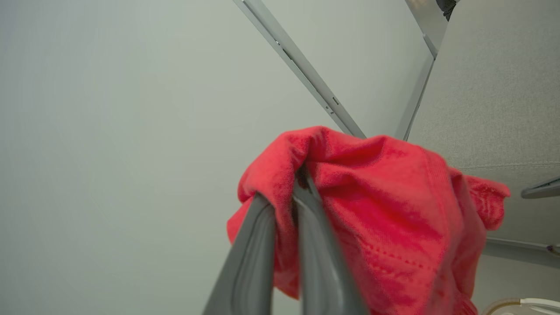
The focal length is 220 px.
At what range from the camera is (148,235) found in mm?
427

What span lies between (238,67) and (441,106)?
0.57 meters

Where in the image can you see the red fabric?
(393, 210)

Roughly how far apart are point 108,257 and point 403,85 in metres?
1.29

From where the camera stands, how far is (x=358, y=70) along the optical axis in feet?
2.94

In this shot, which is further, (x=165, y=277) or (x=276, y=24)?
(x=276, y=24)

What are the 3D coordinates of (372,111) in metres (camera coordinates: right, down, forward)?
(0.396, -0.165, 0.917)

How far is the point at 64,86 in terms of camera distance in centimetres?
37.4

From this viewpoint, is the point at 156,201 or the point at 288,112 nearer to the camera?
the point at 156,201

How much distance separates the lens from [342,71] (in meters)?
0.84

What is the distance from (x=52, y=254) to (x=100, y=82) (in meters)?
0.33

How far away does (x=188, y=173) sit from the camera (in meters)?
0.49

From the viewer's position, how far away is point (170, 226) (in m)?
0.45

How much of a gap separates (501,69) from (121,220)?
2.997 feet

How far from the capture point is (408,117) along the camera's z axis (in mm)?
1072

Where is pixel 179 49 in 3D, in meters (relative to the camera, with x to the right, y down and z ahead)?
(-0.243, -0.241, 0.503)

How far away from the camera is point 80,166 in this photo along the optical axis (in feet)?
1.23

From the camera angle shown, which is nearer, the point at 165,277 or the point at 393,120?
the point at 165,277
